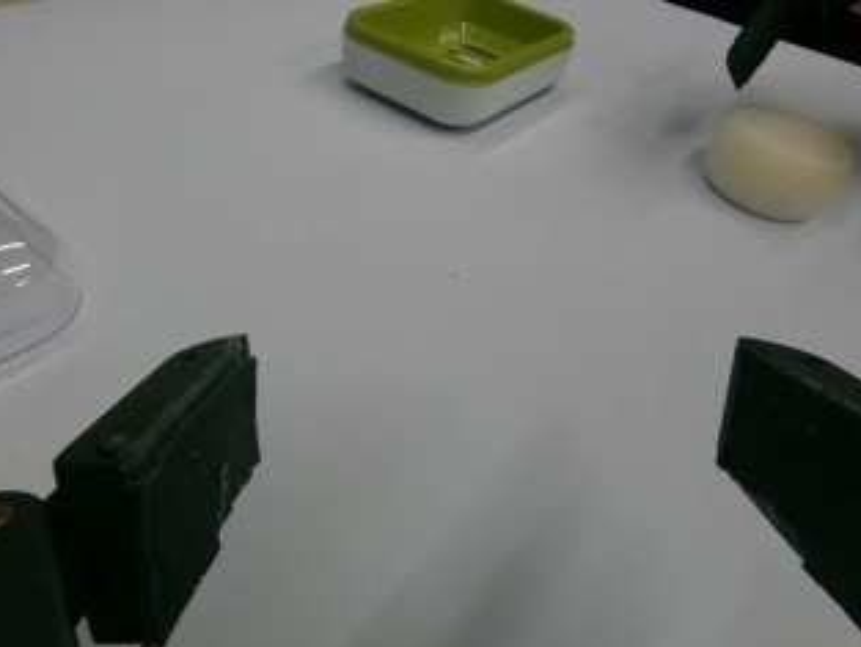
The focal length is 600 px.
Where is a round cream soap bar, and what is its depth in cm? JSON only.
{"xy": [779, 163], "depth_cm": 28.6}
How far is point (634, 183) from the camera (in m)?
0.312
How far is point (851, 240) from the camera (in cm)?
30.6
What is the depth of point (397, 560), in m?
0.152
